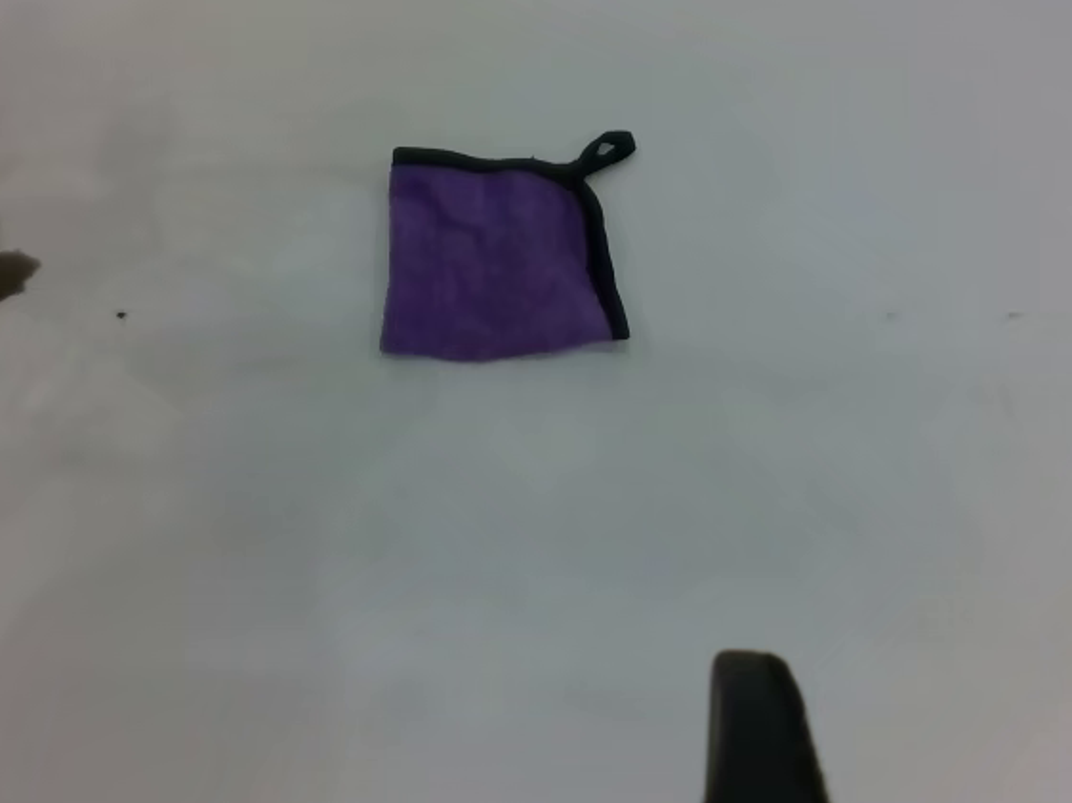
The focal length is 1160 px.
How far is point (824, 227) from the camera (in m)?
0.591
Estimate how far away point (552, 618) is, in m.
0.490
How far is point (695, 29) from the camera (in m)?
0.657
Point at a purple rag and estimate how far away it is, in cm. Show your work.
Location: (502, 271)
Edges: (392, 242), (608, 248)
Span in pixels = √((608 − 392)² + (248 − 242)²) = 216 px
Physical span ≈ 10.6 cm
Depth = focal length × physical span ÷ span in pixels = 1160 × 10.6 ÷ 216 = 56.9 cm
